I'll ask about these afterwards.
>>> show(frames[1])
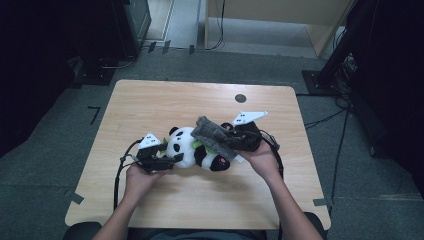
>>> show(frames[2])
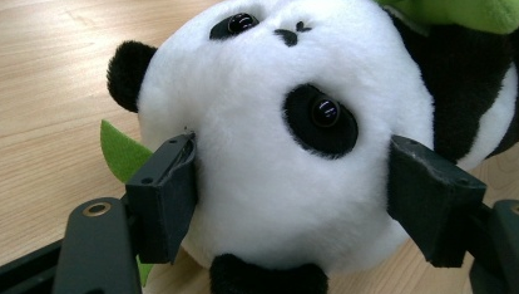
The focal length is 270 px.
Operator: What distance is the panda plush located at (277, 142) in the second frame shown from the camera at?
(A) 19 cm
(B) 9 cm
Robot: (B)
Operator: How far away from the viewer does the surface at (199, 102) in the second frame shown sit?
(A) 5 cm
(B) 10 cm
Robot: (B)
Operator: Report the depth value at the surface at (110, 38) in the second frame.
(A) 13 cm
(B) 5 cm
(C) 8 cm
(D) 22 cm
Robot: (D)
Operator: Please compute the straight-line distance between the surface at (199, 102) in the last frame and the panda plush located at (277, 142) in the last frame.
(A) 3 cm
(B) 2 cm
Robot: (A)
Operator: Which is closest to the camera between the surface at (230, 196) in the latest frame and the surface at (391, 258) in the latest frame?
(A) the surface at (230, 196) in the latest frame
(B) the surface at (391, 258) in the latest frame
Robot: (A)
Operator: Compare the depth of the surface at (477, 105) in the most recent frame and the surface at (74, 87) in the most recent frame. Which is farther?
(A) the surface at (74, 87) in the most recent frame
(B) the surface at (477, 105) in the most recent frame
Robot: (A)
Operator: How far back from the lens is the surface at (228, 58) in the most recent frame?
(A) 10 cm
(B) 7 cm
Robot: (A)
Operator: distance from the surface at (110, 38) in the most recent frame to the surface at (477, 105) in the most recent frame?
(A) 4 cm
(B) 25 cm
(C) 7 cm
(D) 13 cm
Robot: (B)
